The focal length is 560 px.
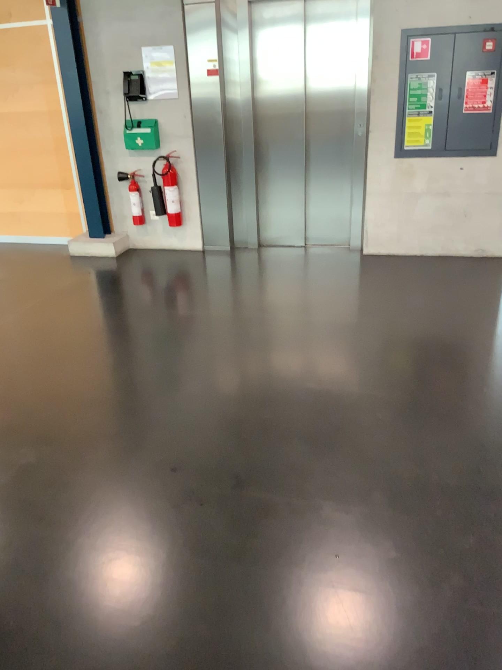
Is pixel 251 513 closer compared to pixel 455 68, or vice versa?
pixel 251 513

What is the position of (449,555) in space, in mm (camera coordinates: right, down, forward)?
(687, 781, 1916)

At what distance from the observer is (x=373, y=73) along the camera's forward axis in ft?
15.0

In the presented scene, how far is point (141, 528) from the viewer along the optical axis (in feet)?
6.87

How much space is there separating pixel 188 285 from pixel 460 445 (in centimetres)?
266

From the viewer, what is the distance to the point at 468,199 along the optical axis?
15.4 ft

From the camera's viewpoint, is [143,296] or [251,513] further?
[143,296]

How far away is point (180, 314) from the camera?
13.1ft

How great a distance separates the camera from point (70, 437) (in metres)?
2.66

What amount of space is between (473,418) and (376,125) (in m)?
2.92

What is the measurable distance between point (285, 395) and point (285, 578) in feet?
3.86

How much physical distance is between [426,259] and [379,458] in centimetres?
293

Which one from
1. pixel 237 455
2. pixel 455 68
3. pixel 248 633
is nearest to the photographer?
pixel 248 633

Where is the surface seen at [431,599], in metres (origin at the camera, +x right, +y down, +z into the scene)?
(0.57, 0.86, 1.76)

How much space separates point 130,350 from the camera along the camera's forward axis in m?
3.50

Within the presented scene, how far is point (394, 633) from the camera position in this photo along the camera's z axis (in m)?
1.66

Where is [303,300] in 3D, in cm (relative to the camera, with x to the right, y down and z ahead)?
(39, -20, 411)

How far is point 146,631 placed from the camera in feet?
5.58

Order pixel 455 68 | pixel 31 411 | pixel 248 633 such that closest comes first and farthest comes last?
pixel 248 633 < pixel 31 411 < pixel 455 68

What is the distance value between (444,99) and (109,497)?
394cm

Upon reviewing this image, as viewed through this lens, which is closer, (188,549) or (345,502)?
(188,549)

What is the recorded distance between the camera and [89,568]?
1934mm

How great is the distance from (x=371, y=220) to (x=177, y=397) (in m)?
2.84
